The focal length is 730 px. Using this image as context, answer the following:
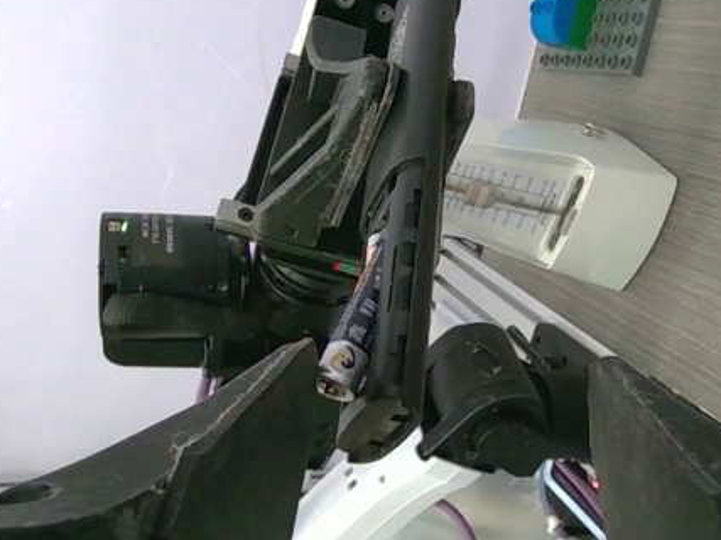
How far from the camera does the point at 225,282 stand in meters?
0.341

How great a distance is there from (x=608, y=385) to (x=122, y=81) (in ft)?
1.957

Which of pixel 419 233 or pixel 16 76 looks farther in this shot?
pixel 16 76

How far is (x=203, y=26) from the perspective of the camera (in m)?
0.641

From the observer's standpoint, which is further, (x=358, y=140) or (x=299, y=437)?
(x=358, y=140)

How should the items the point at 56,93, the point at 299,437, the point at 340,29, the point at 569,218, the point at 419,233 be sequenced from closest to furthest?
the point at 299,437
the point at 419,233
the point at 340,29
the point at 569,218
the point at 56,93

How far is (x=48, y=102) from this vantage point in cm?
63.1

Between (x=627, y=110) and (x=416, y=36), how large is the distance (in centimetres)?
38.0

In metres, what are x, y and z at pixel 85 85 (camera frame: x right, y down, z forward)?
(-0.220, -0.150, 0.634)

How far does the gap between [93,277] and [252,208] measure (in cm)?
47.5

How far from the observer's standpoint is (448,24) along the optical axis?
0.647 ft

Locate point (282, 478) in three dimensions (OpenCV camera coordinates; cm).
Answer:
(-1.2, 3.5, 12.4)

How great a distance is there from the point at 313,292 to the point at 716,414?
0.264m

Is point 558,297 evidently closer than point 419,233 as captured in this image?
No

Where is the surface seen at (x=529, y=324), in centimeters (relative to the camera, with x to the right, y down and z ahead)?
(14.5, 4.7, 61.0)

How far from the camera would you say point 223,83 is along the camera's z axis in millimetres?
661

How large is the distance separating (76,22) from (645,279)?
0.483 metres

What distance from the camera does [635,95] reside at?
0.517 meters

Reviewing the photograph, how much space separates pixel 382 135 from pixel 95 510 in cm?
14.0

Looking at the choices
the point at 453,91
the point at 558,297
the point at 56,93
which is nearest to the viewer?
the point at 453,91

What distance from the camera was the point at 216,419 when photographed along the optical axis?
0.107 metres

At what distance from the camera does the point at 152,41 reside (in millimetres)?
635

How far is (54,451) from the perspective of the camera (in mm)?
739
